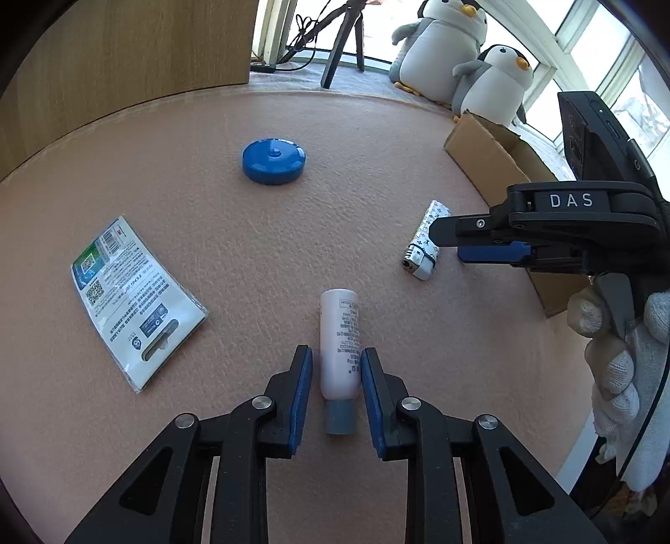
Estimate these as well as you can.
Depth-wise, which is further back, the surface at column 262, row 391 or the surface at column 488, row 376?
The surface at column 488, row 376.
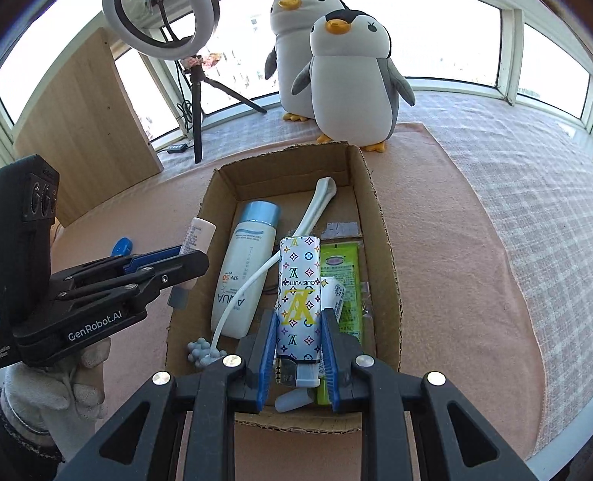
Depth-wise, which is further back, the surface at column 441, row 250 or the surface at column 460, row 102?
The surface at column 460, row 102.
